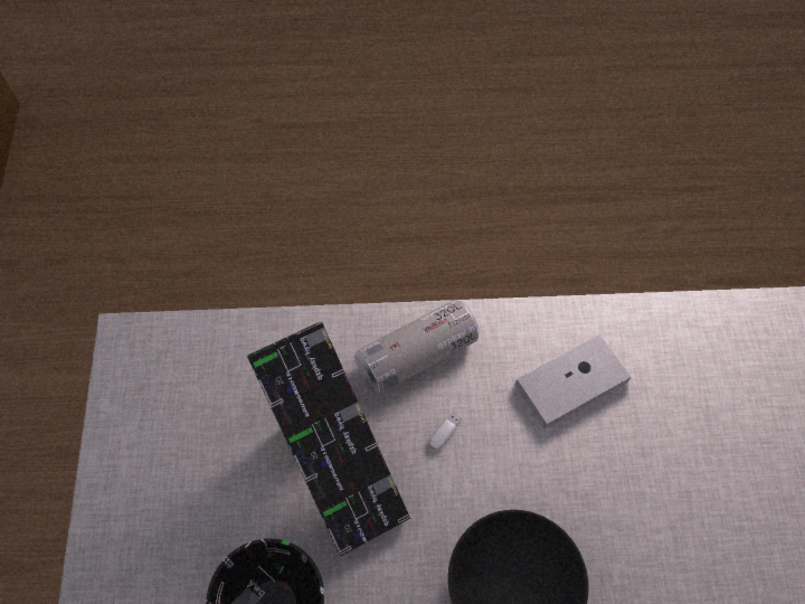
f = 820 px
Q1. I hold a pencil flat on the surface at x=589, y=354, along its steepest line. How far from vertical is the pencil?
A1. 90 degrees

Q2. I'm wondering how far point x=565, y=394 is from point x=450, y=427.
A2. 13 centimetres

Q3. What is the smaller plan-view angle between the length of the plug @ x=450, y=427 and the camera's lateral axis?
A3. 53 degrees

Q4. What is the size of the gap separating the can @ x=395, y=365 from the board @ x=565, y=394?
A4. 6 centimetres

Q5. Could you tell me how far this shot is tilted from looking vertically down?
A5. 28 degrees

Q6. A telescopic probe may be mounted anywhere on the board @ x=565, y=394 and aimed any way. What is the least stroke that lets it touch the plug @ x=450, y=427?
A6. 7 centimetres

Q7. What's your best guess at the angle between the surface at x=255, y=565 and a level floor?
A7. 53 degrees

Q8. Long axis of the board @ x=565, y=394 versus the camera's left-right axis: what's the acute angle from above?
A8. 29 degrees

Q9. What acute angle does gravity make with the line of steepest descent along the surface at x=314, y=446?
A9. 57 degrees

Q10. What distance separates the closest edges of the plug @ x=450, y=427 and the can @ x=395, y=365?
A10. 6 centimetres

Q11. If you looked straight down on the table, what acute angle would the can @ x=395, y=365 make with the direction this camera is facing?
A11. 59 degrees

